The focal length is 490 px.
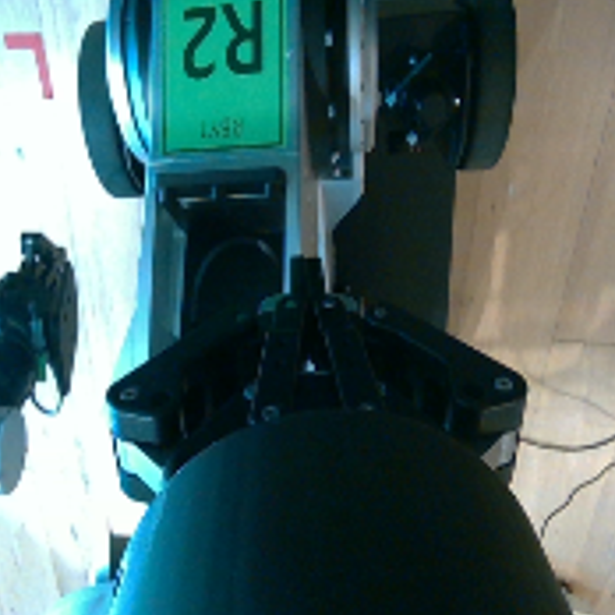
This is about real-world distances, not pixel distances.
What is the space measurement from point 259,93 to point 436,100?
32.1 centimetres

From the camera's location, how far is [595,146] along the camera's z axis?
0.697 m

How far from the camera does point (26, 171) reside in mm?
749

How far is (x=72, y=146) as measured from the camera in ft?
2.400

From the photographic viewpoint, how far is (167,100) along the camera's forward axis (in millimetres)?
255

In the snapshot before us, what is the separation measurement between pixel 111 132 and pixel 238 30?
34.4 cm

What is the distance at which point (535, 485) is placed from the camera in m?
0.903

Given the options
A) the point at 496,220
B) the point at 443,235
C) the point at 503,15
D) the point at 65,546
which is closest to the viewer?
the point at 503,15

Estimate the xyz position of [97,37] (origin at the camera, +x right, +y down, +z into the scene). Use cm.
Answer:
(-24.1, -23.2, 53.9)

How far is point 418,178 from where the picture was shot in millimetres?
595

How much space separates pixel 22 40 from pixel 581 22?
775 millimetres

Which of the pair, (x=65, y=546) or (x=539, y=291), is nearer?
(x=539, y=291)

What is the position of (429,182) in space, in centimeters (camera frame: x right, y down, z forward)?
(14.8, -11.5, 59.6)

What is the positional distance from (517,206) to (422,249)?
0.671 ft

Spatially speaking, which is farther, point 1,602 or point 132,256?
point 1,602

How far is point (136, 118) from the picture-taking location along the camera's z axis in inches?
11.13

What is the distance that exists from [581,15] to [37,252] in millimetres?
716

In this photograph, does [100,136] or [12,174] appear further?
[12,174]

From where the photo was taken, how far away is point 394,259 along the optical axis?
24.88 inches

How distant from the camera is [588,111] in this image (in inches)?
26.83

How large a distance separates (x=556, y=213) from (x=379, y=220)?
303 millimetres

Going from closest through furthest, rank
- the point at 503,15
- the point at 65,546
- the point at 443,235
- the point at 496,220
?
the point at 503,15 < the point at 443,235 < the point at 496,220 < the point at 65,546

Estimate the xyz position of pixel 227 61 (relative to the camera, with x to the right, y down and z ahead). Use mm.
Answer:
(-42, -97, 252)
